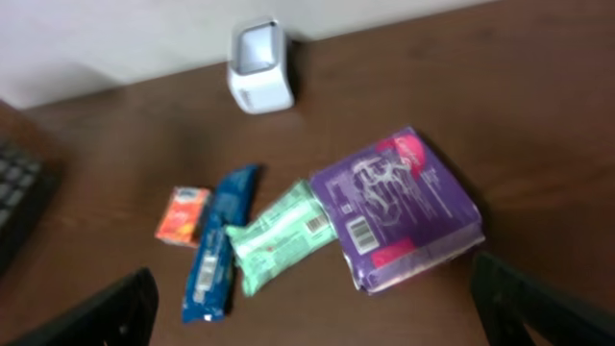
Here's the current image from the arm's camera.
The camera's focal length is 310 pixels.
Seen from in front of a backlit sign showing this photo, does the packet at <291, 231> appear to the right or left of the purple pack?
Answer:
Left.
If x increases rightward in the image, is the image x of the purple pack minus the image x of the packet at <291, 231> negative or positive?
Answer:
Positive.
